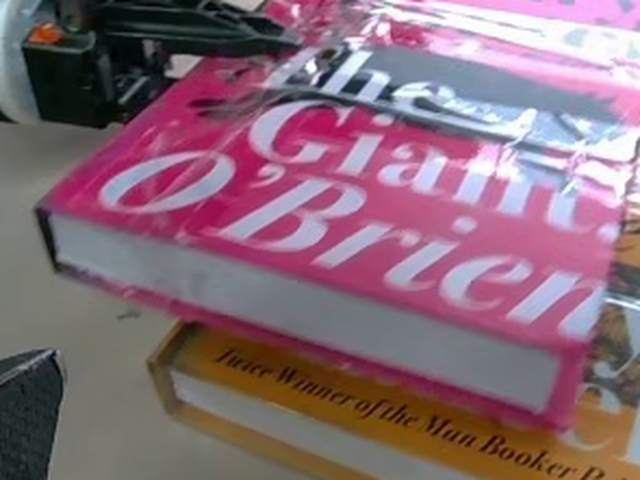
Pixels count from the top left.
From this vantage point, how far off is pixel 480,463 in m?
0.219 metres
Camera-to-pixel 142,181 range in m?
0.246 metres
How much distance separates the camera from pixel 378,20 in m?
0.321 metres
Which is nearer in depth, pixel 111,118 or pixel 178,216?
pixel 178,216
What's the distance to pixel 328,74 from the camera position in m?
0.291 metres
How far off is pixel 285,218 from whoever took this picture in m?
0.232 metres
